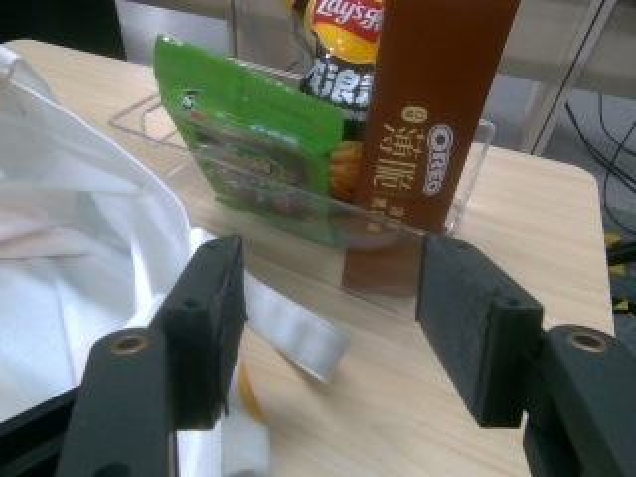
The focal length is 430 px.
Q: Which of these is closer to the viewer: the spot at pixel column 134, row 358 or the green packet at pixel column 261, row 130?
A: spot at pixel column 134, row 358
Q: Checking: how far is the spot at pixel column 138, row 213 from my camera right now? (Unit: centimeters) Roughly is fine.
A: 25
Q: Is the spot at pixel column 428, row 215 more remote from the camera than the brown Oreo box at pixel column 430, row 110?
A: yes
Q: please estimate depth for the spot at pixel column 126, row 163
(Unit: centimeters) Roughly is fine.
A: 22
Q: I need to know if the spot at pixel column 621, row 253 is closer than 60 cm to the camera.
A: no
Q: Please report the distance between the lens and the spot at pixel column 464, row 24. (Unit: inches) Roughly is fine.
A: 7
